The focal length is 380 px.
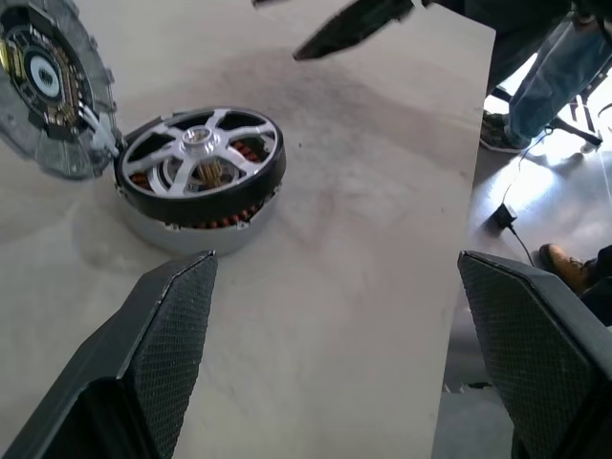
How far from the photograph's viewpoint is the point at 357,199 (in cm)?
27.7

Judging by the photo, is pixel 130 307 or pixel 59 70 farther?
pixel 59 70

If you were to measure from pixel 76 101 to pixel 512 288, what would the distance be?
0.660 feet

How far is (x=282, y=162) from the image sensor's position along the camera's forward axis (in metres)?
0.20

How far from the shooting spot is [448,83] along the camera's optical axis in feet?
1.39

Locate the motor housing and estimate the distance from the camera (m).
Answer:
[196,227], 0.189 m

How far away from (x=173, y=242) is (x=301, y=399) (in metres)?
0.10

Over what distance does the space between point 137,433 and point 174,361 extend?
0.047 ft

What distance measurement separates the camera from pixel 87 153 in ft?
0.58

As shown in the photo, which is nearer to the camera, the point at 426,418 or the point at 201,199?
the point at 201,199

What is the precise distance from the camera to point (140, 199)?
17.7cm

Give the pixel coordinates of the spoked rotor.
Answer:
[201,154]

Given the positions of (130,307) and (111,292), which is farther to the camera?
(111,292)

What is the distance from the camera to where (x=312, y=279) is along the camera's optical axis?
227mm

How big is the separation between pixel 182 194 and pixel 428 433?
0.17 m

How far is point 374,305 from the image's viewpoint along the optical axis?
0.23 m

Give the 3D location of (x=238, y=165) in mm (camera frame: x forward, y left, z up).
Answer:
(188, 35, 33)

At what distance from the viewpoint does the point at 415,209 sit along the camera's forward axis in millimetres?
289

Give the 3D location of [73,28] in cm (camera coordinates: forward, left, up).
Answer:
(18.2, 11.6, 10.0)
